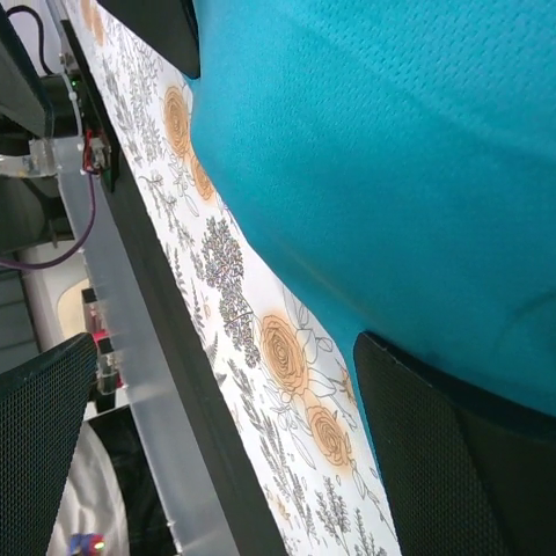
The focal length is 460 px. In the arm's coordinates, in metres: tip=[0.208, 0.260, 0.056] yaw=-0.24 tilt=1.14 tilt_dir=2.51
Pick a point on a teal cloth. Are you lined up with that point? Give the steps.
Teal cloth: at (399, 151)
Going straight down, the gripper lands at: (314, 314)
Gap right in the image ≈ 0.044 m
Gap up in the image ≈ 0.069 m
Image right, in the arm's axes = (cos(yaw), sin(yaw)) = (cos(-0.24), sin(-0.24)) = (0.971, -0.238)
Image up, in the arm's axes = (-sin(yaw), cos(yaw)) = (0.238, 0.971)
Move = gap right * image right + gap up * image up = 0.044 * (0.971, -0.238) + 0.069 * (0.238, 0.971) = (0.059, 0.057) m
Target = tip + move = (0.208, 0.260) + (0.059, 0.057) = (0.267, 0.317) m
Distance to move = sqrt(0.059^2 + 0.057^2) = 0.082 m
Lined up (within 0.02 m)? 0.082 >= 0.02, so no
